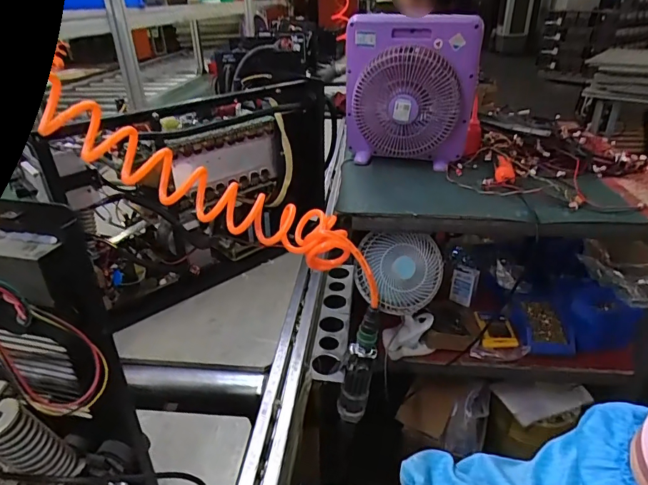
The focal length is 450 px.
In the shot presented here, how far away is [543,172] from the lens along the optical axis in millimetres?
1095

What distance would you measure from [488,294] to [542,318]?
0.491 ft

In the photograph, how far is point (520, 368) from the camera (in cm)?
110.6

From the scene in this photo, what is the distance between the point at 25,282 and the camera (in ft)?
1.03

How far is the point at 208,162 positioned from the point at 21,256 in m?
0.44

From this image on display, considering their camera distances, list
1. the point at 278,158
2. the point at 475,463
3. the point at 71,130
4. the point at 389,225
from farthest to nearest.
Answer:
1. the point at 389,225
2. the point at 278,158
3. the point at 71,130
4. the point at 475,463

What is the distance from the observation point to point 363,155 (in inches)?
46.08

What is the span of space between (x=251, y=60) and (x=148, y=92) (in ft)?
4.85

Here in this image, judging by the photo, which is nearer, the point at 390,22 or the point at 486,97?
the point at 390,22

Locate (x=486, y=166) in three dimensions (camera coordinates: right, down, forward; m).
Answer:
(0.411, -0.192, 1.127)

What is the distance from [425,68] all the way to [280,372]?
2.472 ft

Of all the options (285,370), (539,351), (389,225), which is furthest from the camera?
(539,351)

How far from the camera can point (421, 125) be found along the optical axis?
3.528 ft

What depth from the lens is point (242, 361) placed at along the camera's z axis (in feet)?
2.01

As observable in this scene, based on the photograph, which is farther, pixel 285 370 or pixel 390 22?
pixel 390 22

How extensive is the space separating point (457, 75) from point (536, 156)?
30.2cm

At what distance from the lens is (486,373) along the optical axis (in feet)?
3.73

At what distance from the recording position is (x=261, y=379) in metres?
0.60

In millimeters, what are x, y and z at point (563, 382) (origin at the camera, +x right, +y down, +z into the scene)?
(617, 362, 1151)

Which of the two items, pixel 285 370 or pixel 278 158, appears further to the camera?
pixel 278 158

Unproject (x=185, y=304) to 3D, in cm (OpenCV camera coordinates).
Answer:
(-21.9, 9.8, 70.7)

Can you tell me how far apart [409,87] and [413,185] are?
22.5 cm

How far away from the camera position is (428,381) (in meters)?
1.18
